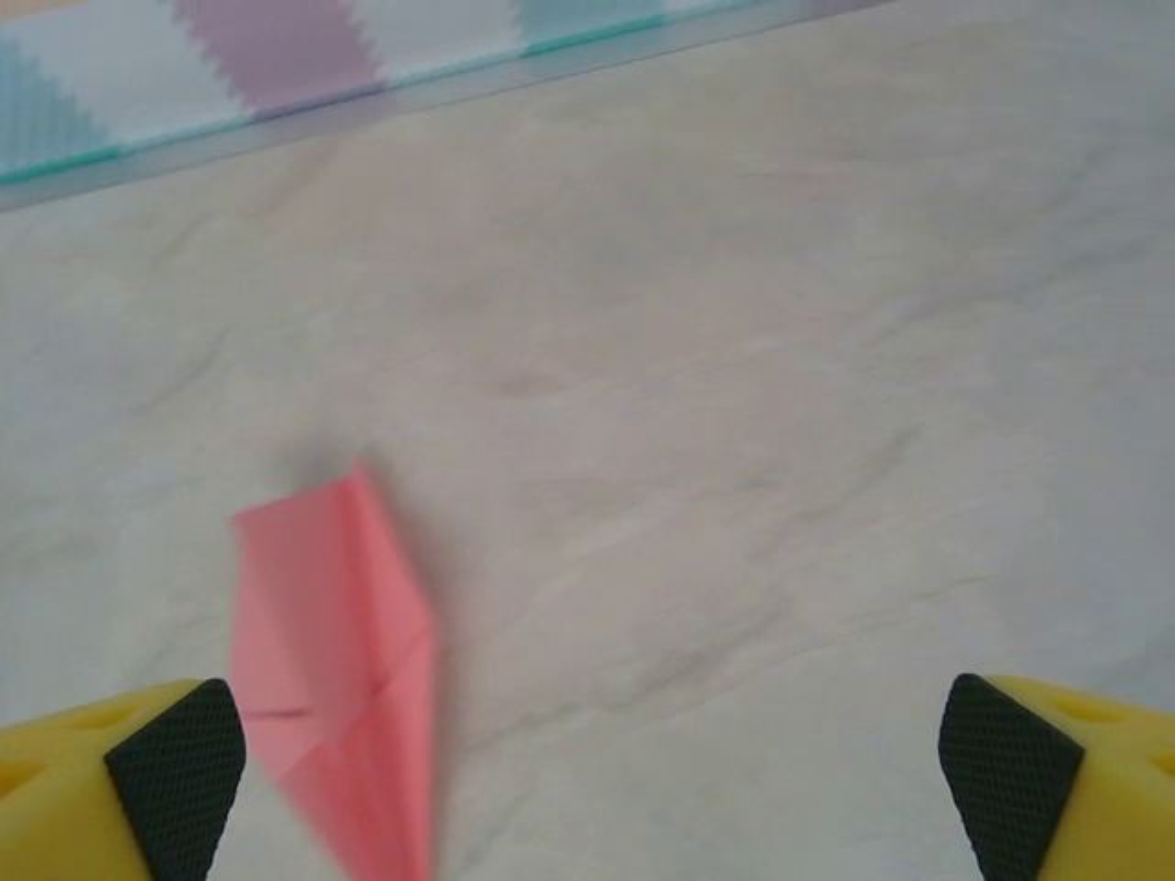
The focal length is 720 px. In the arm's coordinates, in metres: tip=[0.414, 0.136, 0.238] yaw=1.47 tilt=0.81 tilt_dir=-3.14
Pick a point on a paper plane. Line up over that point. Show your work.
Paper plane: pixel (340, 681)
Where the gripper would land: (646, 705)
Gap right in the image ≈ -0.134 m
Gap up in the image ≈ 0.011 m
Image right, in the arm's axes = (cos(yaw), sin(yaw)) = (cos(1.47), sin(1.47)) = (0.101, 0.995)
Image up, in the arm's axes = (-sin(yaw), cos(yaw)) = (-0.995, 0.101)
Move = gap right × image right + gap up × image up = -0.134 × (0.101, 0.995) + 0.011 × (-0.995, 0.101) = (-0.024, -0.132) m
Goal = tip + move = (0.414, 0.136) + (-0.024, -0.132) = (0.390, 0.004) m
Length of the move = √((-0.024)² + (-0.132)²) = 0.134 m
Lined up to begin with (within 0.02 m)? 0.134 ≥ 0.02, so no
